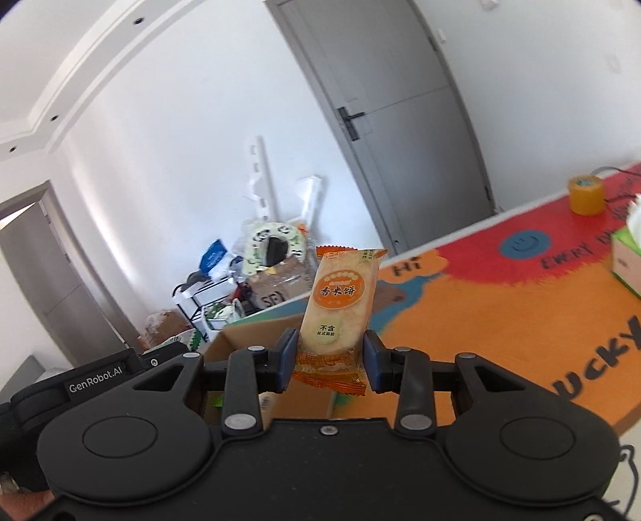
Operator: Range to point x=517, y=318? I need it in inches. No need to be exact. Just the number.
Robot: 12
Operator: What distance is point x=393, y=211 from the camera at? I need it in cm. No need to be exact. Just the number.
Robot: 190
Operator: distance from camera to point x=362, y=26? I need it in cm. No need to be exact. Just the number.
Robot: 139
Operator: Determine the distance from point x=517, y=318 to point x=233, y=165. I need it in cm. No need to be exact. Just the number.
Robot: 188
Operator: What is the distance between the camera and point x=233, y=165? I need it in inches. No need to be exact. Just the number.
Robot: 72
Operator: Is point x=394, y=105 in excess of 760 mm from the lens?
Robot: Yes
